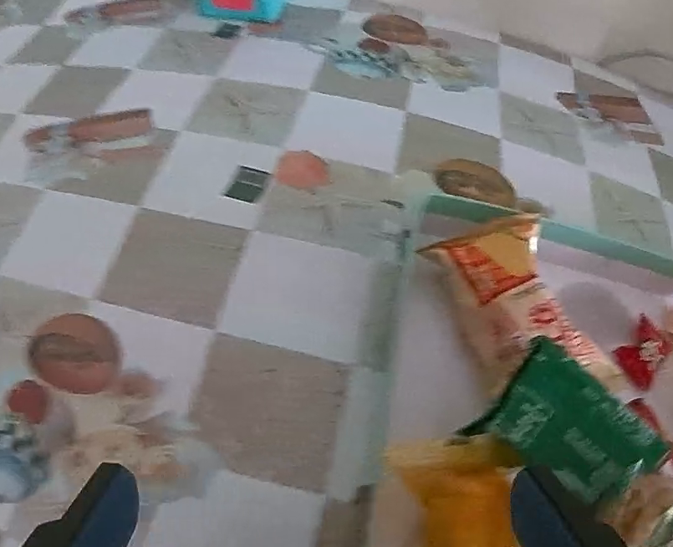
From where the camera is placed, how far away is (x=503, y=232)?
0.783ft

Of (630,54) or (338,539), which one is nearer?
(338,539)

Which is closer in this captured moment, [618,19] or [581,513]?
[581,513]

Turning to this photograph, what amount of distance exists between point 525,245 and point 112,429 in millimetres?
206

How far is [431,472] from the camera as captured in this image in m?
0.177

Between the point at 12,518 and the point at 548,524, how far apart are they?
0.216 metres

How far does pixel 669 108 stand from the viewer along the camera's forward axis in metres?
0.388

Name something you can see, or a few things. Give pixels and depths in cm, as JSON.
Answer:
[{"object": "checked tablecloth", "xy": [189, 274], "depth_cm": 25.2}]

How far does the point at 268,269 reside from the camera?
0.258 metres

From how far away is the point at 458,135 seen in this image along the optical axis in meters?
0.329

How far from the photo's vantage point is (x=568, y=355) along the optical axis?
0.610 feet

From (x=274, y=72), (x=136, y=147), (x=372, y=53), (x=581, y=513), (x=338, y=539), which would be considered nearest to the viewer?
(x=581, y=513)

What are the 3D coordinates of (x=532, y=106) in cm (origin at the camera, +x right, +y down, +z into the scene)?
(15.0, -13.1, 36.1)

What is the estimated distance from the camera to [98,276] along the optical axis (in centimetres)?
24.7

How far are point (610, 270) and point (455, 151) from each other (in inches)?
4.81

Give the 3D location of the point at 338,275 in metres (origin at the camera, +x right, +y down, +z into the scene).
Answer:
(0.001, 0.001, 0.260)

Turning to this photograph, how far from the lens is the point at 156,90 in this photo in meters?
0.329

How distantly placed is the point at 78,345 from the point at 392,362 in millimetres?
152
